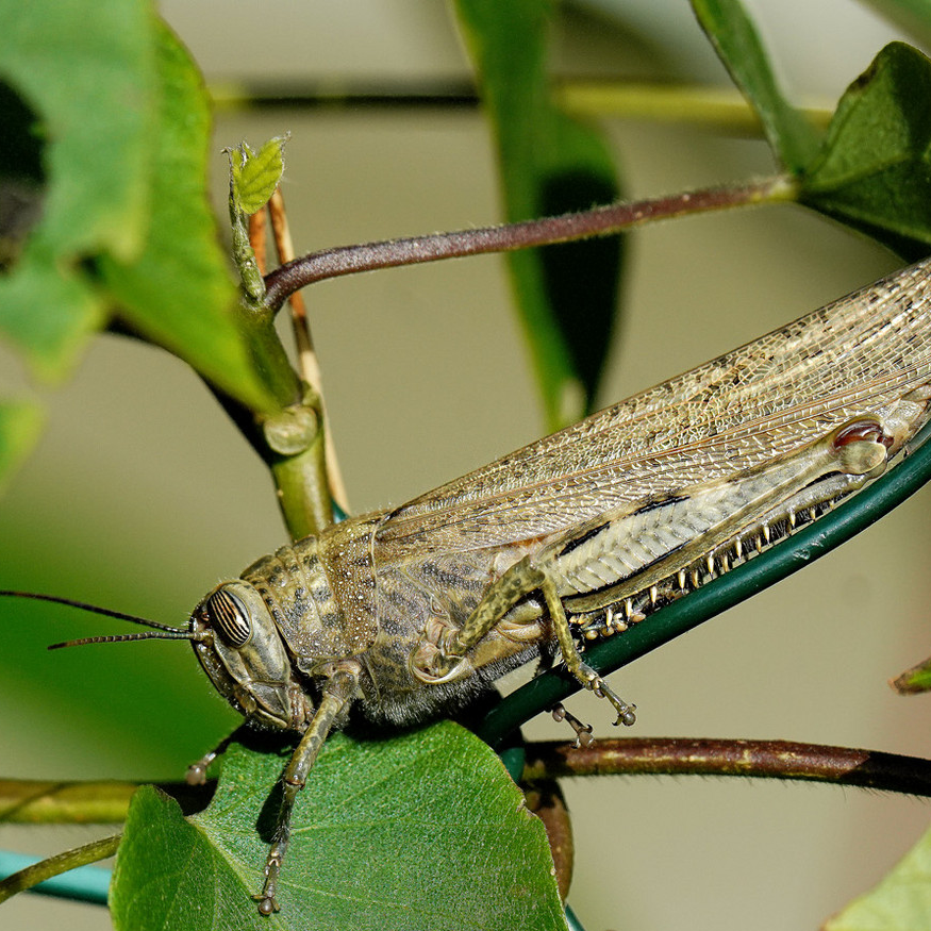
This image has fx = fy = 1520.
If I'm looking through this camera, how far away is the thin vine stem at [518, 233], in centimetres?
About 10.0 cm.
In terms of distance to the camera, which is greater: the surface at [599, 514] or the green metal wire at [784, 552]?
I'd go with the surface at [599, 514].
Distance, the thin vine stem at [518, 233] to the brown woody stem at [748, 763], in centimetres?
Looks like 3.8 cm.
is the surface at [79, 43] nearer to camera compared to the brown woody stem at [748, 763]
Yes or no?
yes
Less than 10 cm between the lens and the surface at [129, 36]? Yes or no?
yes
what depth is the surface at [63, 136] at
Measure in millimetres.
60 mm from the camera.
